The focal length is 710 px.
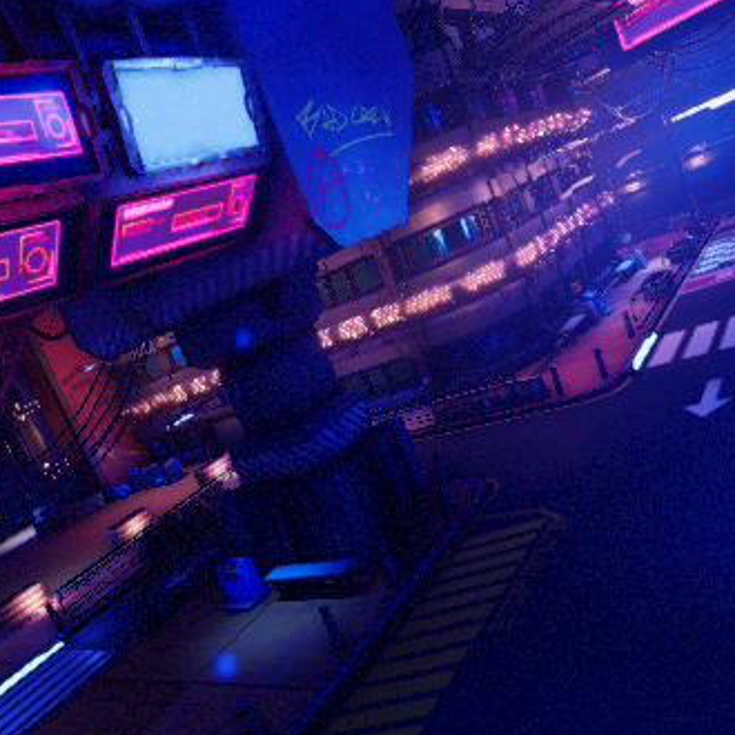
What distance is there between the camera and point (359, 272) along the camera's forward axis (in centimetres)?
3336

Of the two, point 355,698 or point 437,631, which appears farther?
point 437,631

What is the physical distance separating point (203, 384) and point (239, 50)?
25.5 m

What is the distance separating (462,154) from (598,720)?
2416cm

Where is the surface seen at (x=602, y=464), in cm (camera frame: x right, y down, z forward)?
(584, 264, 1957)

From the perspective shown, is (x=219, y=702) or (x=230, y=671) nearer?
(x=219, y=702)

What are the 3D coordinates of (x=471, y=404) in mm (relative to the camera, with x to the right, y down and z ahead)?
(3653, 1561, 28058)

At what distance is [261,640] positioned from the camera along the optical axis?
618 inches

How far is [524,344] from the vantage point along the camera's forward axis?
109 ft

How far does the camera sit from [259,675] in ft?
46.4

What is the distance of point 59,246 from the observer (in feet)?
33.4

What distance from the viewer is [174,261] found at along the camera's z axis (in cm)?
1296

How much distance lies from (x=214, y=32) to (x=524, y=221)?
932 inches

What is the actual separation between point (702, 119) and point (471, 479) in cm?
5797

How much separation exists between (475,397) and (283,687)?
16364mm

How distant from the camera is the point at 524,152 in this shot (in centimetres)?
3686

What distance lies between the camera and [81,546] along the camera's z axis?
31526 mm

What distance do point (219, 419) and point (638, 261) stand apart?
82.5ft

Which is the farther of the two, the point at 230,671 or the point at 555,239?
the point at 555,239

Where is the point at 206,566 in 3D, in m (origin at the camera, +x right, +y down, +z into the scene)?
(-5.45, 6.72, 22.79)

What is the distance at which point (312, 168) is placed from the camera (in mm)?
15065

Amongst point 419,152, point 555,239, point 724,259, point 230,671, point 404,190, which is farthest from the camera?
point 724,259

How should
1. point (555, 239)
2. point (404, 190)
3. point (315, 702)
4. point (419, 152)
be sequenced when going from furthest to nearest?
1. point (555, 239)
2. point (419, 152)
3. point (404, 190)
4. point (315, 702)
